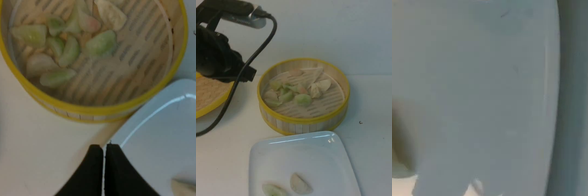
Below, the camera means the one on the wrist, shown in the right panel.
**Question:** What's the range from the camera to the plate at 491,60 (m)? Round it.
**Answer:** Approximately 0.41 meters.

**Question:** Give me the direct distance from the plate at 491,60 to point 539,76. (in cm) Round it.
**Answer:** Approximately 4 centimeters.

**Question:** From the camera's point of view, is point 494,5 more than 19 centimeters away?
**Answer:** Yes.

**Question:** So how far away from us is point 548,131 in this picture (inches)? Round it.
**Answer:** Approximately 14 inches.

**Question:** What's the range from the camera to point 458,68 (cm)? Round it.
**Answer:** Approximately 42 centimeters.

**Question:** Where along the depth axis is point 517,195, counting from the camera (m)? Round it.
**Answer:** Approximately 0.37 meters.

